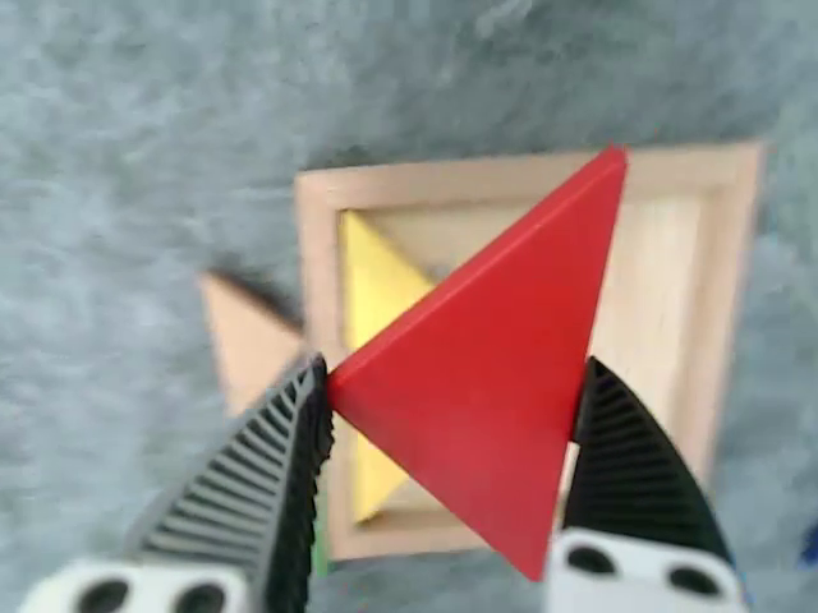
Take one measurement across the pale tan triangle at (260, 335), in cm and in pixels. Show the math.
True span ≈ 2.3 cm
Edge pixels: (214, 345), (295, 328)
Span in the image = sqrt((295 - 214)^2 + (345 - 328)^2) = 83 px
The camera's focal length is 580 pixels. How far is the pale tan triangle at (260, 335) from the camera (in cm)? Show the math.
Distance from the camera = focal length * true span / span in the image = 580 * 2.3 / 83 = 16.1 cm
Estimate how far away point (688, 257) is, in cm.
15.3
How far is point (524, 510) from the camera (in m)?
0.13
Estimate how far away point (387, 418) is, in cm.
11.6
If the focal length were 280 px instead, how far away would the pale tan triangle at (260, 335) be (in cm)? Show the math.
Distance from the camera = focal length * true span / span in the image = 280 * 2.3 / 83 = 7.8 cm
